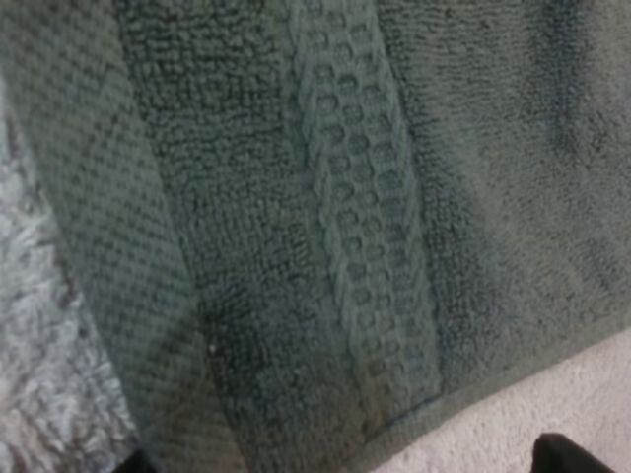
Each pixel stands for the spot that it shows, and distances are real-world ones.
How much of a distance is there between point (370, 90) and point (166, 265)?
0.050 metres

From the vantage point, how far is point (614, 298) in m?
0.217

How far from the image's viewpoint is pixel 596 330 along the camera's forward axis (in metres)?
0.212

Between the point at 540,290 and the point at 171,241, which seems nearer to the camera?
the point at 171,241

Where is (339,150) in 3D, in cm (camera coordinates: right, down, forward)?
(0.2, -1.7, 10.7)

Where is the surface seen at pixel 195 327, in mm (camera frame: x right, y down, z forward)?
(-19, 12, 88)

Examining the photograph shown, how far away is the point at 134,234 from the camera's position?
0.270 feet

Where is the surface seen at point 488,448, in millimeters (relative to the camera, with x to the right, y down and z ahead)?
(45, 57, 171)

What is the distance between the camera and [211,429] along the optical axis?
3.60 inches

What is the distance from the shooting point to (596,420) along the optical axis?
0.222 metres

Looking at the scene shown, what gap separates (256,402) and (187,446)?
0.045 feet

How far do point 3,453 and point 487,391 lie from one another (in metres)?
0.123

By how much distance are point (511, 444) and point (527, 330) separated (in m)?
0.035

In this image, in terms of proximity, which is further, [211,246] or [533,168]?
[533,168]

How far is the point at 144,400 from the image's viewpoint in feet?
0.274

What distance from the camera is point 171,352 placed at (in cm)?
8.5

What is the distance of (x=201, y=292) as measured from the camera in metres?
0.088

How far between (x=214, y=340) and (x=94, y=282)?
0.020 m

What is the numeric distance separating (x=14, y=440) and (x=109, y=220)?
0.033m

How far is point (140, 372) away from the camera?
8.3 cm
